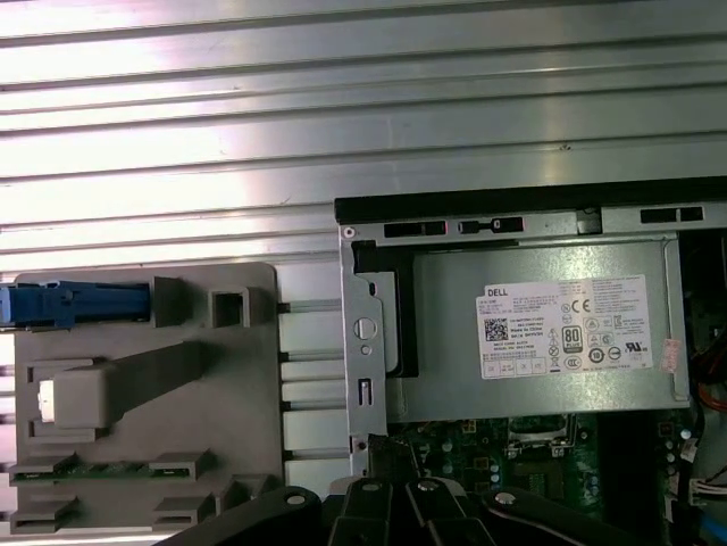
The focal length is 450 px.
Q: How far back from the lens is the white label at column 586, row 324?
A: 7.9in
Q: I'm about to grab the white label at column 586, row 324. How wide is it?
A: 1.6in
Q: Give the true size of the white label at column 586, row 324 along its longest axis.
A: 3.0in
